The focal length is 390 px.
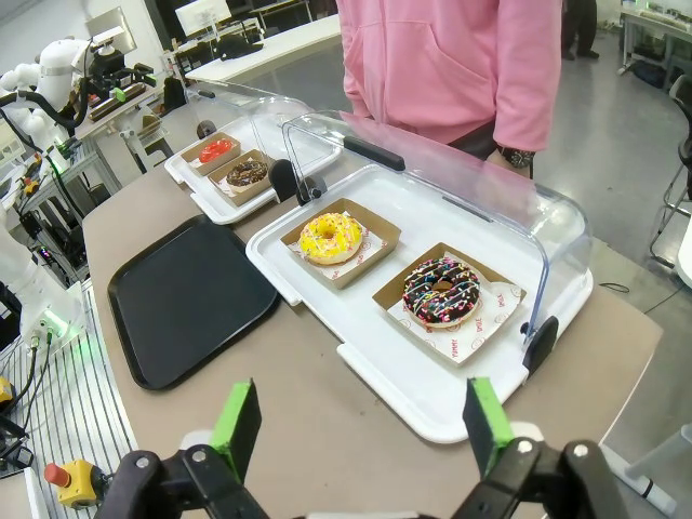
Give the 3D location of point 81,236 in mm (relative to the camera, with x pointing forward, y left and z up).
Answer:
(2186, 1776, 214)

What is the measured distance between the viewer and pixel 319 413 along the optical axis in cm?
41.2

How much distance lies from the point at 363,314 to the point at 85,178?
300.1 centimetres

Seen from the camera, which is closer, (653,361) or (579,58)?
(653,361)

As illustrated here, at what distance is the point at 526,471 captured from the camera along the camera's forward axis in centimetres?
8.0

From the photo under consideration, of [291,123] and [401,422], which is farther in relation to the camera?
[291,123]

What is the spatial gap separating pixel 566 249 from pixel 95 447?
0.823 m

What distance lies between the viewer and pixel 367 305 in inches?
19.72

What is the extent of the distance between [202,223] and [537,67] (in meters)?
0.655

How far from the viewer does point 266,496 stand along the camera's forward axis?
1.156 feet

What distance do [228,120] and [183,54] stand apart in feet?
12.024

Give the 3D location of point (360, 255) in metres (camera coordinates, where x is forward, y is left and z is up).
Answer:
(0.562, -0.020, 0.018)

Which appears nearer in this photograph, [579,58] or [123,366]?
[123,366]

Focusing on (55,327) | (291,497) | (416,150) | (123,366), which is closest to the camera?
(291,497)

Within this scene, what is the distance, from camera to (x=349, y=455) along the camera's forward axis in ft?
1.214

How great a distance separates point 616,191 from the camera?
1636 mm

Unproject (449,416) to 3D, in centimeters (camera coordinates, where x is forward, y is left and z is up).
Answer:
(37.0, -10.5, -15.2)

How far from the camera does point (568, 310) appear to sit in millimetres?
398

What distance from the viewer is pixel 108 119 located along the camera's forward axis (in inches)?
71.18

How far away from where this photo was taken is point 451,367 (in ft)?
1.341

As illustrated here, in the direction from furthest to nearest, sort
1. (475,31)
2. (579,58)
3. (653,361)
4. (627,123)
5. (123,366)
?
(579,58), (627,123), (653,361), (123,366), (475,31)

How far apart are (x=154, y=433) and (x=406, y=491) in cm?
32.4

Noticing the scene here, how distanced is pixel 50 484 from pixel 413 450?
2.454 feet
